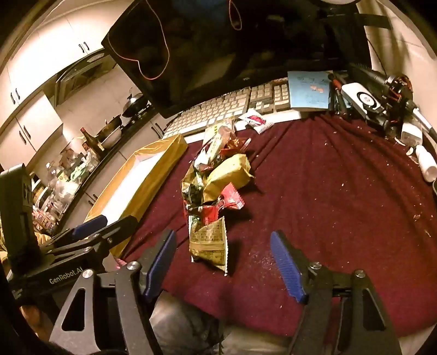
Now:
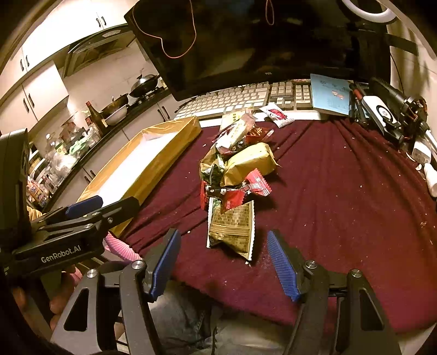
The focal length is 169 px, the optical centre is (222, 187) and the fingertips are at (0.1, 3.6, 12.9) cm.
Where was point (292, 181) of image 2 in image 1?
[269, 189]
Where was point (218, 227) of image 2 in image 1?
[194, 244]
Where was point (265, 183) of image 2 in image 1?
[239, 196]
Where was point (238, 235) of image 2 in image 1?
[213, 250]
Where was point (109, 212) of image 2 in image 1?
[109, 233]
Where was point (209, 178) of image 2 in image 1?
[188, 197]
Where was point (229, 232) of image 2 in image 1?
[203, 248]
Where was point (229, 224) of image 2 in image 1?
[203, 241]
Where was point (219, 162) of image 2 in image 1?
[198, 179]
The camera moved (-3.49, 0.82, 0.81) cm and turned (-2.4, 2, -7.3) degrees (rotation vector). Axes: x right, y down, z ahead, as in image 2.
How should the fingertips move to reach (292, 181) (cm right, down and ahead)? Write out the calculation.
Match in image 1: (269, 189)
Lens distortion: too large to triangulate
Estimated depth ≈ 19.3 cm
Right of the camera ≈ 8.4 cm
Down from the camera ≈ -0.7 cm
From the fingertips = (right, down, depth) − fingertips = (8.4, -0.7, 19.3) − (0.1, 3.6, 12.9) = (8.3, -4.3, 6.4) cm
Is that point where the fingertips would close? no
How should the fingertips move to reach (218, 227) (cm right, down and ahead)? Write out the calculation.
Match in image 1: (194, 244)
Lens distortion: small
Without the rotation = (194, 244) rotated by (2.4, -2, 7.3) degrees = (182, 232)
Disparity in x = 182 − 218 = -36 px
Pixels from centre = 182 − 222 = -40 px
Depth = (focal length × move right − pixels from centre × move ahead) ÷ disparity = (169 × (-3.49) − (-40) × 0.81) ÷ (-36) = (-589.81 − (-32.4)) ÷ (-36) = -557.41 ÷ (-36) = 15.5 cm
Right of the camera = (x − centre x) × depth ÷ focal length = (218 − 222) × 15.5 ÷ 169 = -0.4 cm
Down from the camera = (y − centre y) × depth ÷ focal length = (227 − 187) × 15.5 ÷ 169 = 3.7 cm
From the fingertips = (right, down, depth) − fingertips = (-0.4, 3.7, 15.5) − (0.1, 3.6, 12.9) = (-0.5, 0.1, 2.6) cm
Is that point where the fingertips would close? no
